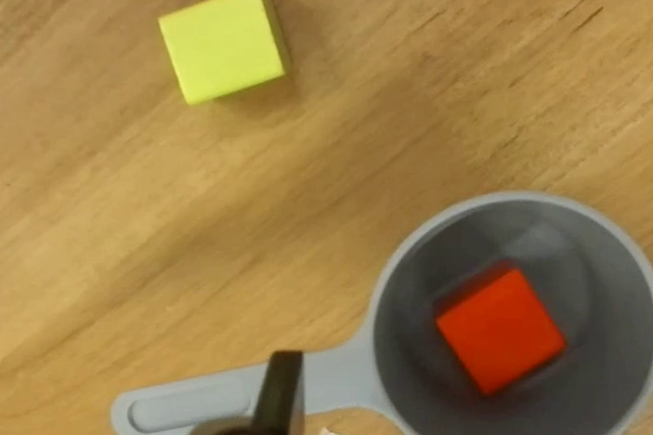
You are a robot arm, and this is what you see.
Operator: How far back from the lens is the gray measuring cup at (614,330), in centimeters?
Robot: The camera is 22.2 cm from the gray measuring cup at (614,330).
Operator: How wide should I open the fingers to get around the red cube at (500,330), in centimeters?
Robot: I'd say 3.3 cm.
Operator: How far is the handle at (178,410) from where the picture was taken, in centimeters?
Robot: 21.3 cm, roughly.
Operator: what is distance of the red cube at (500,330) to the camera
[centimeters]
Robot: 22.8 cm or so.
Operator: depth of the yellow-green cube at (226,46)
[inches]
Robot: Roughly 8.5 in.
